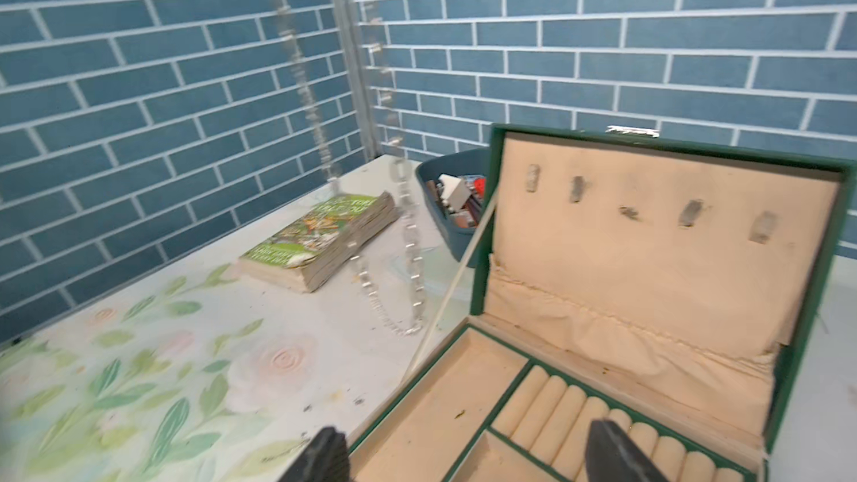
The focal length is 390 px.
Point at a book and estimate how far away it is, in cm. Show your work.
Location: (300, 256)
Edge pixels: (266, 280), (391, 196)
Size in the image = √((391 - 266)² + (280 - 196)²) = 151 px
Physical size ≈ 21.3 cm
Distance from the camera = focal length · physical size / size in the image = 390 · 21.3 / 151 = 55.0 cm
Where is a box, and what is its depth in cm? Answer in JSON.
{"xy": [660, 249], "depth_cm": 28.4}
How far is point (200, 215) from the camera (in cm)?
68.5
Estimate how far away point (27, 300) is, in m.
0.532
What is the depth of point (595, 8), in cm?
53.9
